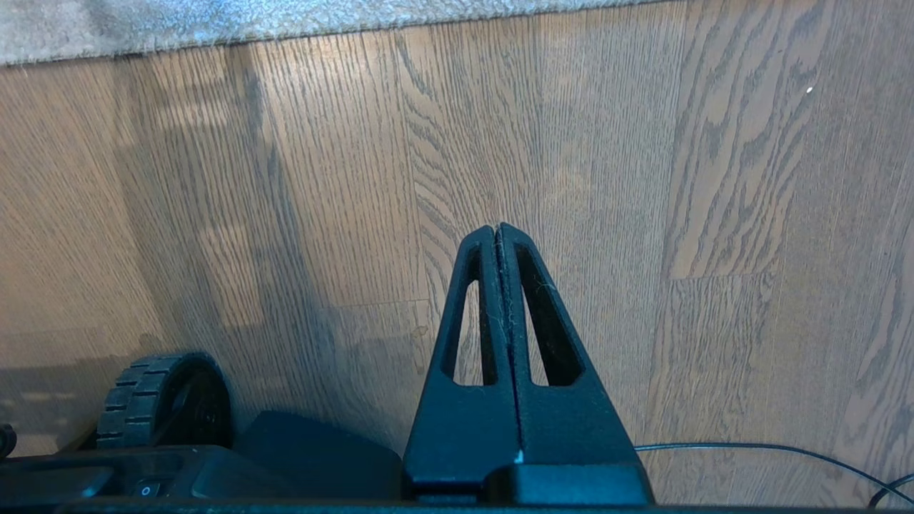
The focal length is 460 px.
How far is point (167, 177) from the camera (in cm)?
44.9
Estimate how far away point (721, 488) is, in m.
0.61
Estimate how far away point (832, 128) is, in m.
0.43
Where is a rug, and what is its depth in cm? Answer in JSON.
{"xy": [52, 29], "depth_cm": 38.3}
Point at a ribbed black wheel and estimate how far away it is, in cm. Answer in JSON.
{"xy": [166, 404], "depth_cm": 44.0}
